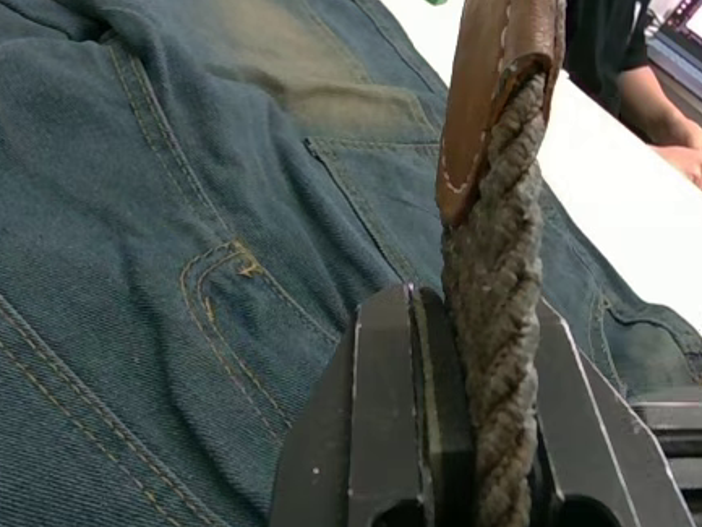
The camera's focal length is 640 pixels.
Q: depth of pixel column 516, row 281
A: Around 62mm.
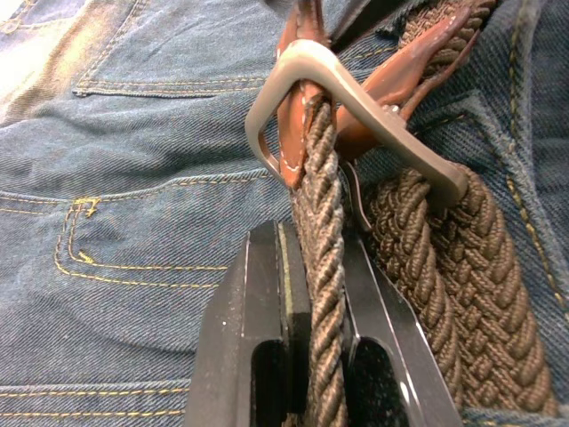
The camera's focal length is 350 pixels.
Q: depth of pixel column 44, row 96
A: Around 227mm.
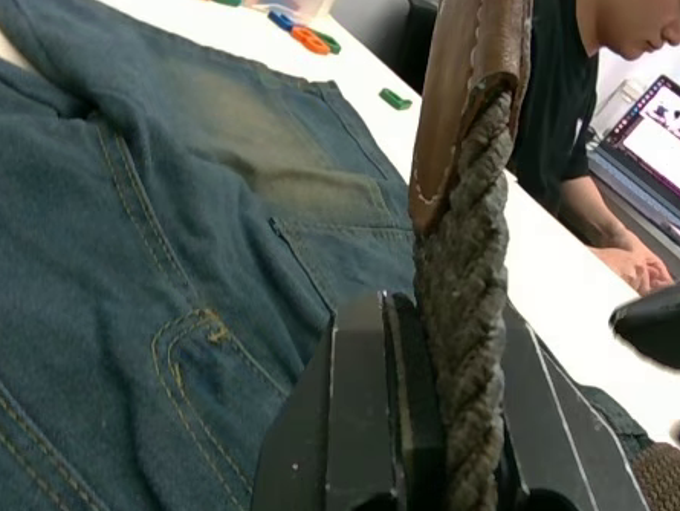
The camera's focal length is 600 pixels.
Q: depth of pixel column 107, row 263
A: Around 239mm.
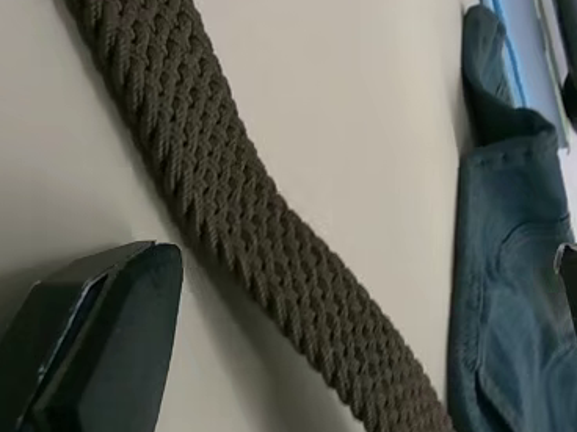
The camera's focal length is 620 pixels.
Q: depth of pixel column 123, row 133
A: Around 105mm.
